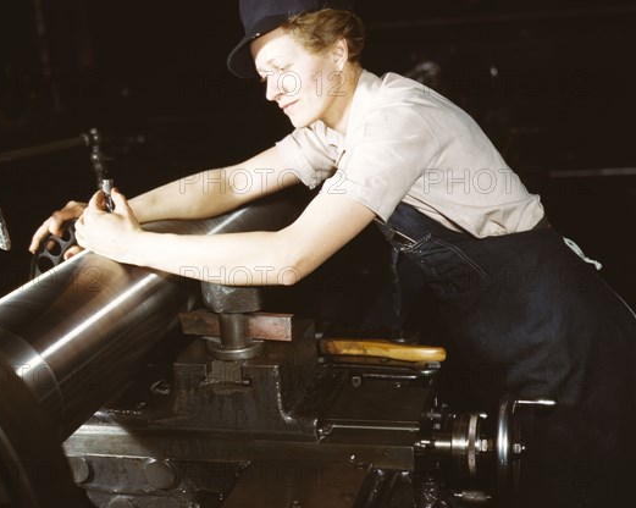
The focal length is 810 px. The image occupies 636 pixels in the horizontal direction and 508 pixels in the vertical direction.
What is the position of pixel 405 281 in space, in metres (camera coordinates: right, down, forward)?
(0.27, 0.08, 2.48)

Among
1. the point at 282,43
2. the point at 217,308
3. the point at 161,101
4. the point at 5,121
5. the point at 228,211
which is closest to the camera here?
the point at 217,308

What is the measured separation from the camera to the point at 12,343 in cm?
105

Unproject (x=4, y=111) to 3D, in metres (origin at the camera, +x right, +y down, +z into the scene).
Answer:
(-1.28, -0.58, 3.28)

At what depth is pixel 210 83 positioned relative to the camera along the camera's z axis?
474 cm

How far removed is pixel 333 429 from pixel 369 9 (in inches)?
171

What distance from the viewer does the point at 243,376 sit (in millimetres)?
1251

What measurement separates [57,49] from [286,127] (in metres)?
1.14

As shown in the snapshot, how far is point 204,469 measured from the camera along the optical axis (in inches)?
49.9

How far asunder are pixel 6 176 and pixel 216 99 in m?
1.95

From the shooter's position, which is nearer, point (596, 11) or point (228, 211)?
point (228, 211)

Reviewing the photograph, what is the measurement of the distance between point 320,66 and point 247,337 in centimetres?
59

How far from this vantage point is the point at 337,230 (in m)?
1.38

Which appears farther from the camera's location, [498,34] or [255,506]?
[498,34]

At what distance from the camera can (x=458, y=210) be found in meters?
1.62

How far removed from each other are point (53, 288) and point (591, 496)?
3.99 ft

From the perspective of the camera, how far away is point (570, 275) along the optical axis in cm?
170

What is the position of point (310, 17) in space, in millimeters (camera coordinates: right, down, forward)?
(-14, -445, 1526)

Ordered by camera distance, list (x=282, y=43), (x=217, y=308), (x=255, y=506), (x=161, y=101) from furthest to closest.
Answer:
(x=161, y=101)
(x=282, y=43)
(x=217, y=308)
(x=255, y=506)

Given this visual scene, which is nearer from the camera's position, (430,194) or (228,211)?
(430,194)

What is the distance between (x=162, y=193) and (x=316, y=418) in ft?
2.59

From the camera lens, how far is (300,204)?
6.87 ft

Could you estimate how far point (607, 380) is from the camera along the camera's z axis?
172 cm
